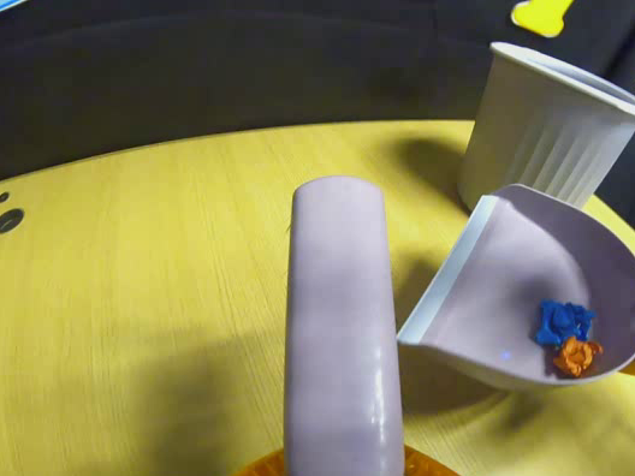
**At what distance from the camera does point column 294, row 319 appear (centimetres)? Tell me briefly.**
The camera is 12.5 centimetres from point column 294, row 319.

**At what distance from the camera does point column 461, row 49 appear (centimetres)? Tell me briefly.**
The camera is 48.4 centimetres from point column 461, row 49.

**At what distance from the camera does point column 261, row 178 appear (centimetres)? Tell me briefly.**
The camera is 42.9 centimetres from point column 261, row 178.

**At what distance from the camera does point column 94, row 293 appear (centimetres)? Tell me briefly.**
The camera is 28.2 centimetres from point column 94, row 293.

